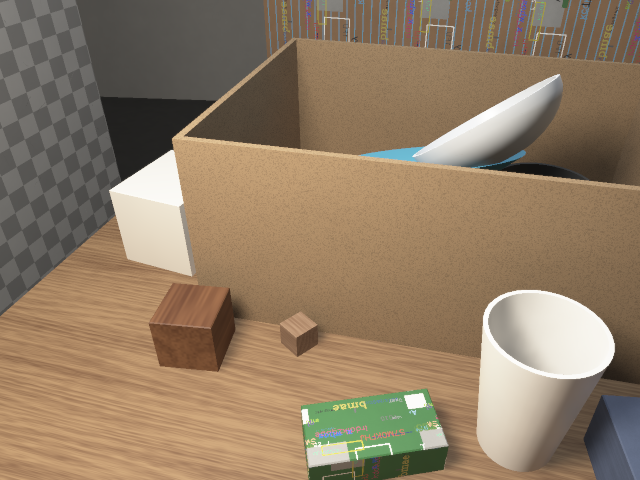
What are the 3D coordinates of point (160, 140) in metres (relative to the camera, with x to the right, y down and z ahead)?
(-0.812, -0.509, 2.826)

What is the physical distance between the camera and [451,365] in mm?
440

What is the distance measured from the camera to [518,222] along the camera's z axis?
0.368 meters

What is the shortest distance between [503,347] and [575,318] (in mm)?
53

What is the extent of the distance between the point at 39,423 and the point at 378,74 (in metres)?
0.483

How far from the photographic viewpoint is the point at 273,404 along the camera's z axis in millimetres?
413

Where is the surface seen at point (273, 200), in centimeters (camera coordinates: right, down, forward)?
(-3.5, -3.0, 41.1)

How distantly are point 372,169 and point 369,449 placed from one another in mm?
186

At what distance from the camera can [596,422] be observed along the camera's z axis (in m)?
0.358

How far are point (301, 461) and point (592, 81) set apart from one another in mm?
492

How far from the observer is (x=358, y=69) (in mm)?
637

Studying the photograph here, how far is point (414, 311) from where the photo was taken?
1.430 ft

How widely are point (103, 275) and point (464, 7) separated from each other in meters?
0.712

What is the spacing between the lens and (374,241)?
0.408 m

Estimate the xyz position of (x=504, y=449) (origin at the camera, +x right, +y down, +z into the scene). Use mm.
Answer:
(122, 139, 352)

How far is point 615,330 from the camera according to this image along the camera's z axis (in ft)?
1.300

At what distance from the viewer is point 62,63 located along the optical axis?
768mm

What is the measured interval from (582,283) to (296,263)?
0.712 feet
